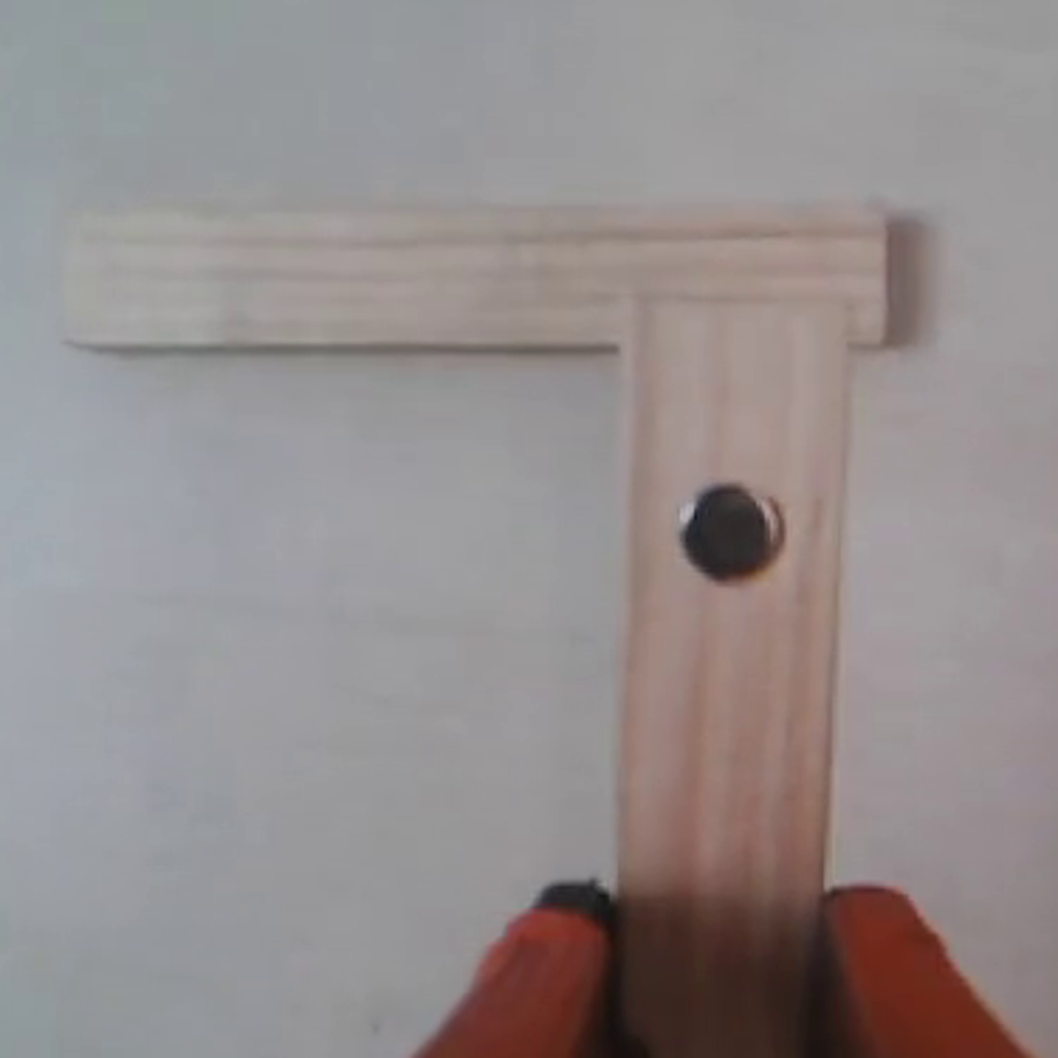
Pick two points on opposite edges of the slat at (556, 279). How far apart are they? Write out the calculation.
Actual size ≈ 10.7 cm
Opposite edges: (66, 279), (884, 279)
Size in pixels = 884 − 66 = 818 px
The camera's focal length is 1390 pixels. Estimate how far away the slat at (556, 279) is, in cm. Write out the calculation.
Distance from the camera = focal length × actual size ÷ size in pixels = 1390 × 10.7 ÷ 818 = 18.2 cm
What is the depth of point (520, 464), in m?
0.185
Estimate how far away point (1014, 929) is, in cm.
18.6
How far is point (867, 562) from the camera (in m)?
0.185
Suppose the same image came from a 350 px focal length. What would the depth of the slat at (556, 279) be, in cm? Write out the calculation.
Distance from the camera = focal length × actual size ÷ size in pixels = 350 × 10.7 ÷ 818 = 4.6 cm
